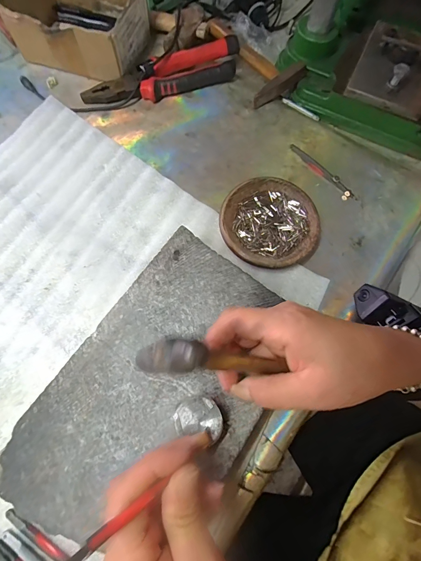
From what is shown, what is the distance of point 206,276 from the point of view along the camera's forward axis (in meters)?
0.282

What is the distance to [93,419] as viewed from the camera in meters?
0.238

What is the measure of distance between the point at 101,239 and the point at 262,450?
27.7cm

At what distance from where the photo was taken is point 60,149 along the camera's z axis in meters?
0.396

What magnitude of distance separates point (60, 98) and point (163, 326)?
37.3 centimetres

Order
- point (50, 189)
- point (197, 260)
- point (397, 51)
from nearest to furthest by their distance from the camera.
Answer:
point (197, 260), point (50, 189), point (397, 51)

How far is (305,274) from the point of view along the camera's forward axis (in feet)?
1.143

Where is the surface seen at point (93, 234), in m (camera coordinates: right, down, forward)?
(-0.135, -0.053, 0.356)

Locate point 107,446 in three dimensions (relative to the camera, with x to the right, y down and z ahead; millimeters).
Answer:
(-77, 125, 232)

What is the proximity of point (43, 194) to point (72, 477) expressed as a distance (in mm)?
303

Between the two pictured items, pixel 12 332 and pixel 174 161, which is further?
pixel 174 161

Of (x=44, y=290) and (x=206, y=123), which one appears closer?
(x=44, y=290)

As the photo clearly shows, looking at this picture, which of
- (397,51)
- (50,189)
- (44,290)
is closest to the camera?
(44,290)

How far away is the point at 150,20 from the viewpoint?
0.465 metres

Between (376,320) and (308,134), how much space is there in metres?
0.270

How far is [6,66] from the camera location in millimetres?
449

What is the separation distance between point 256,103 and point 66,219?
11.67 inches

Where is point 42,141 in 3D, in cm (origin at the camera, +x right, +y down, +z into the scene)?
(-21.5, -17.9, 39.7)

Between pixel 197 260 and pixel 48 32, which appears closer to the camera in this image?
pixel 197 260

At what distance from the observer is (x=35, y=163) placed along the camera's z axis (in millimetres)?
385

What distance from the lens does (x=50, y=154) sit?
0.391 m

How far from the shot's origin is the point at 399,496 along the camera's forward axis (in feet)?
0.974

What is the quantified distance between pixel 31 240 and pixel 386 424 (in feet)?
1.861
